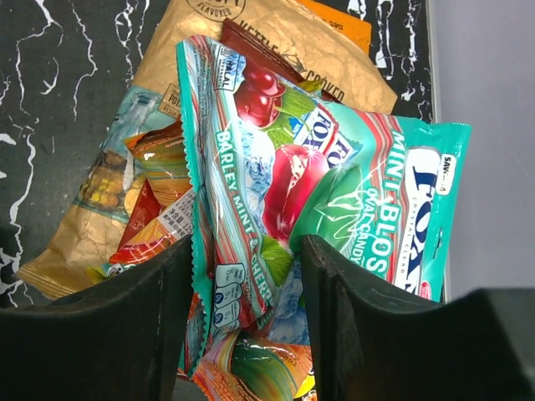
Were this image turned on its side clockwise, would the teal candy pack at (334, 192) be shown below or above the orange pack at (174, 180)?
below

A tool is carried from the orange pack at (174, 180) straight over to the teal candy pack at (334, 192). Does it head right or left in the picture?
right

